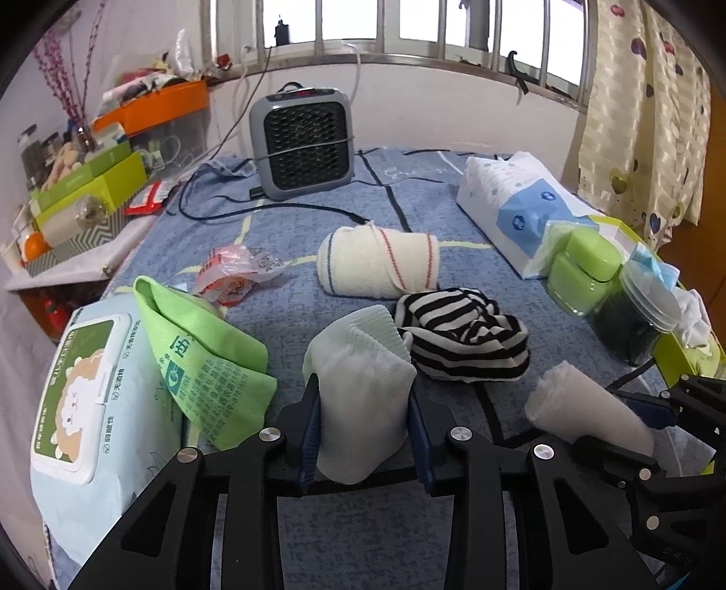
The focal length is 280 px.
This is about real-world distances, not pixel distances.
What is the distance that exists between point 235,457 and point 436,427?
0.202 ft

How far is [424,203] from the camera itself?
28.8 centimetres

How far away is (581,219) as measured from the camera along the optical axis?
0.557 feet

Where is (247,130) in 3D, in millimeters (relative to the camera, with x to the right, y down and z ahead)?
(-285, -443, 551)

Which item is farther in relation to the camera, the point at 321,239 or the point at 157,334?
the point at 321,239

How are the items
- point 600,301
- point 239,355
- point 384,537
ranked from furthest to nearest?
point 600,301
point 239,355
point 384,537

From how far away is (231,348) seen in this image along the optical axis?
13.1cm

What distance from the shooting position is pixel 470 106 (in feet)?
1.64

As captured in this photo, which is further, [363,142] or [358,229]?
[363,142]

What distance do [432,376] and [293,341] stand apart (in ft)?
0.27

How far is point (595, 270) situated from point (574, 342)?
0.06m

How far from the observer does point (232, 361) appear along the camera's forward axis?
130 mm

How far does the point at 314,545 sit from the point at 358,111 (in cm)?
71.0

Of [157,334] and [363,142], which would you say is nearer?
[157,334]

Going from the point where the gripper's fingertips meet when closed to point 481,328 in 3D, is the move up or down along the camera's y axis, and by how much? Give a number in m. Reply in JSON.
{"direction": "up", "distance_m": 0.025}

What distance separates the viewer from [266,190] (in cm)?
29.2

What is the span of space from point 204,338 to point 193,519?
0.09m

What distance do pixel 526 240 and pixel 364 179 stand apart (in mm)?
234

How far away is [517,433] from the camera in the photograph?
0.12 meters

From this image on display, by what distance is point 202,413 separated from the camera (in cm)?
10.5

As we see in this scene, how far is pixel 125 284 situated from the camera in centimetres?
19.6

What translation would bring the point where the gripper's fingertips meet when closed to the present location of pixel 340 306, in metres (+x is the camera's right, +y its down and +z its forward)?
(-0.014, -0.036, 0.055)

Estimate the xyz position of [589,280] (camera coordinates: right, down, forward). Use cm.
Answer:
(17.0, -2.2, 15.9)

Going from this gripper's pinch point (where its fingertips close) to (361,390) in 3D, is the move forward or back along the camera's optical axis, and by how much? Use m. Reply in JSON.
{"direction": "back", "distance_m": 0.035}

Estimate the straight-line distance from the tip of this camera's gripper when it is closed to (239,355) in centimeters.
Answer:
6.4

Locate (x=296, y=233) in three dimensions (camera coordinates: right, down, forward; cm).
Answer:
(-6.0, -6.9, 24.7)

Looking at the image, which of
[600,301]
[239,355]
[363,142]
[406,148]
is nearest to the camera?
[239,355]
